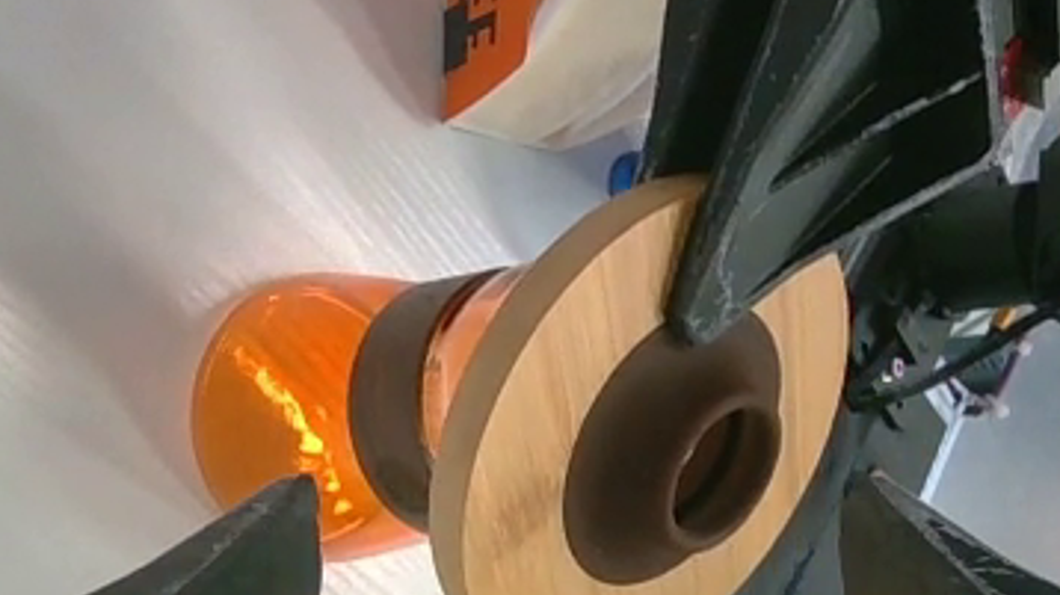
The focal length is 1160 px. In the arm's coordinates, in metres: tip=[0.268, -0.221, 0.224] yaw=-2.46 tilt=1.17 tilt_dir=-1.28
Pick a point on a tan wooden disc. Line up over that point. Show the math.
Tan wooden disc: at (578, 309)
Spot straight below the gripper: (37, 515)
Offset right in the image ~ 0.044 m
Offset up in the image ~ 0.037 m
Image right, in the arm's axes = (cos(yaw), sin(yaw)) = (cos(-2.46), sin(-2.46)) = (-0.777, -0.630)
Image up, in the arm's axes = (-sin(yaw), cos(yaw)) = (0.630, -0.777)
Move = offset right * image right + offset up * image up = 0.044 * (-0.777, -0.630) + 0.037 * (0.630, -0.777) = (-0.011, -0.056) m
Goal = tip + move = (0.268, -0.221) + (-0.011, -0.056) = (0.257, -0.277) m
Distance to move = sqrt((-0.011)**2 + (-0.056)**2) = 0.057 m
Already lined up (within 0.02 m)? 0.057 >= 0.02, so no
